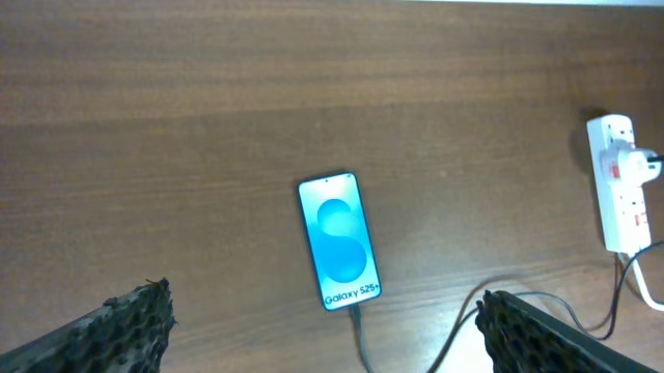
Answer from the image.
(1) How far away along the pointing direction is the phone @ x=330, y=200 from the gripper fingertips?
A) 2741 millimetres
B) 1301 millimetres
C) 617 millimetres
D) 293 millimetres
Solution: D) 293 millimetres
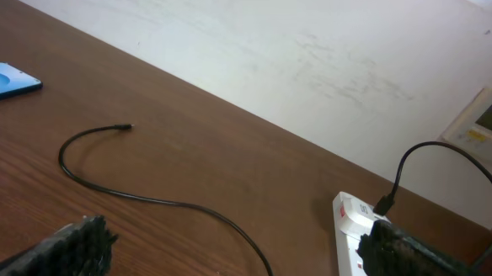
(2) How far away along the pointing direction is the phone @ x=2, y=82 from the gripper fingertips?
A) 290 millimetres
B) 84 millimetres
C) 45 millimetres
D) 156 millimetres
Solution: A) 290 millimetres
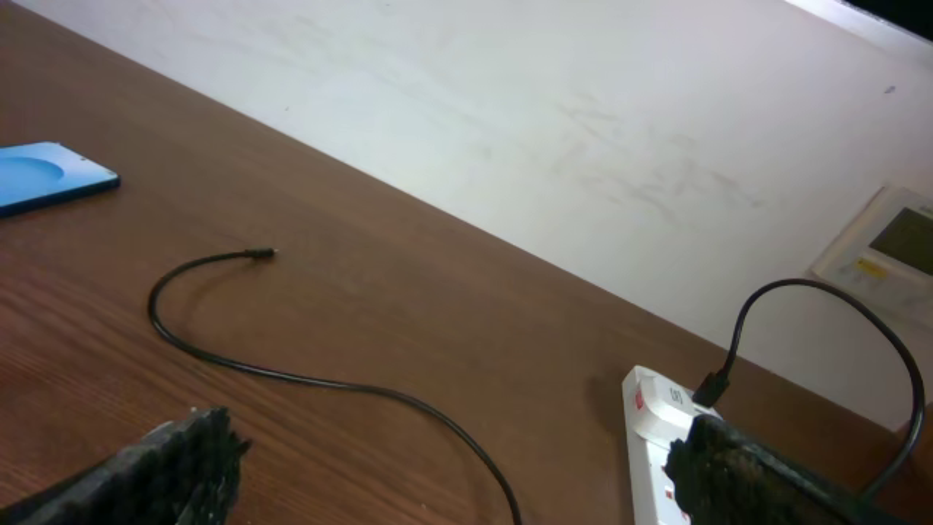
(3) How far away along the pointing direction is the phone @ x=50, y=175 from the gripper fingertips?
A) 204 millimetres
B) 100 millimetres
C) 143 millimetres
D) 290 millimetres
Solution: D) 290 millimetres
